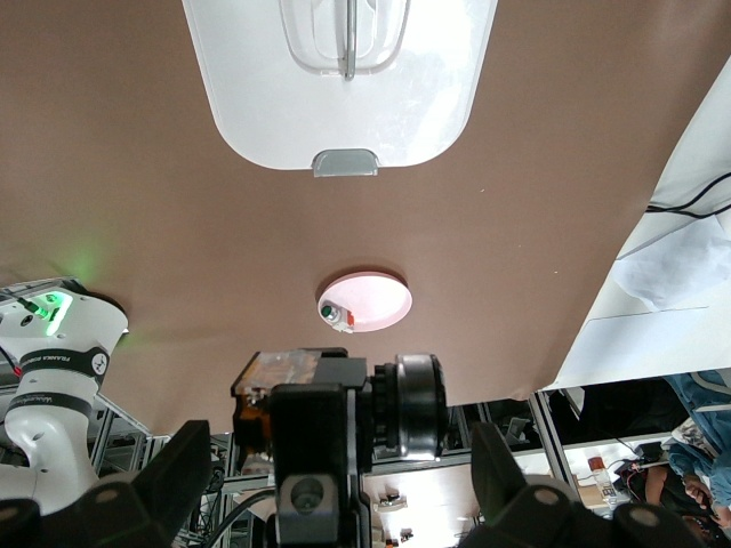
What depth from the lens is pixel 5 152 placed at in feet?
1.835

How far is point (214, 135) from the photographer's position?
1.868 feet

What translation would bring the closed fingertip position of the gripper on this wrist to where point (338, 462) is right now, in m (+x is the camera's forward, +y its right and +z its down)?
(0.029, -0.003, 0.018)

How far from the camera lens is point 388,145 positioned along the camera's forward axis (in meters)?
0.430

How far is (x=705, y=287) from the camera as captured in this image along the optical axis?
0.960 metres

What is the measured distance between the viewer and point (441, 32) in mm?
355

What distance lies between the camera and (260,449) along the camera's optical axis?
0.203m

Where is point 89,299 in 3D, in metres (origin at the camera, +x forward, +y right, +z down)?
(0.779, -0.496, 0.037)

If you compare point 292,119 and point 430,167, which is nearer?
point 292,119

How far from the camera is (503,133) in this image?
61.1 centimetres

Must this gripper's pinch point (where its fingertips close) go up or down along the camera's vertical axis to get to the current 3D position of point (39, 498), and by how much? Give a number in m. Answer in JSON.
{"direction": "down", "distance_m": 0.257}

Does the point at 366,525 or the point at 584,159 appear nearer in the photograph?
the point at 366,525

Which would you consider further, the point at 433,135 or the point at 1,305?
the point at 1,305

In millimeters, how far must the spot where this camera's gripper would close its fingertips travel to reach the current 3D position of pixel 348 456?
36

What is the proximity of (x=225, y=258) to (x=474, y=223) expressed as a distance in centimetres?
42.5

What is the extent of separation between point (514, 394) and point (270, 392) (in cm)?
128.9

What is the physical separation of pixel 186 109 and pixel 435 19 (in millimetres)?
336

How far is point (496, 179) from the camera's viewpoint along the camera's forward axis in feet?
2.217

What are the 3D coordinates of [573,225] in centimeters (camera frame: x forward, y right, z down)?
(77.4, 36.0, -9.4)

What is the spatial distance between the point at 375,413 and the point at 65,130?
56.5 centimetres

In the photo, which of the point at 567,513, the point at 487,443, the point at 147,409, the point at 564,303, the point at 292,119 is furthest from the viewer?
the point at 147,409

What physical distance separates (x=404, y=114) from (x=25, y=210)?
578 millimetres

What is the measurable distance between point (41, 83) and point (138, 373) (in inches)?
28.02

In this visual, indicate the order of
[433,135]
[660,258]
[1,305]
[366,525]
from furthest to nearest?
[660,258] > [1,305] > [433,135] > [366,525]

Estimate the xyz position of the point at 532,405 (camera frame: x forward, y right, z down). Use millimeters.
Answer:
(1406, 522, 405)

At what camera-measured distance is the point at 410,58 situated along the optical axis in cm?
36.9

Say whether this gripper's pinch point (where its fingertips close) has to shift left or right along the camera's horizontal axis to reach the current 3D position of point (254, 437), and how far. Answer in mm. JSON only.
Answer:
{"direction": "left", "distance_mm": 42}
